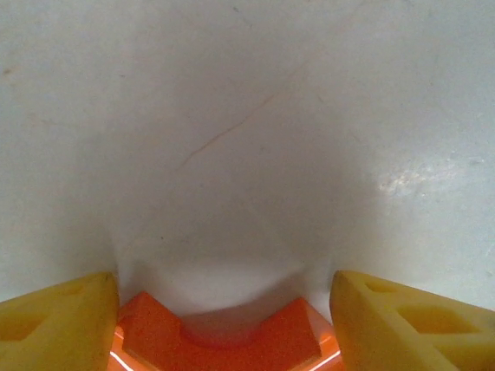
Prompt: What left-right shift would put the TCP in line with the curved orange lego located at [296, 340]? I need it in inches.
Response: right by 0.7 in

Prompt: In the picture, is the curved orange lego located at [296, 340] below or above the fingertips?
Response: below

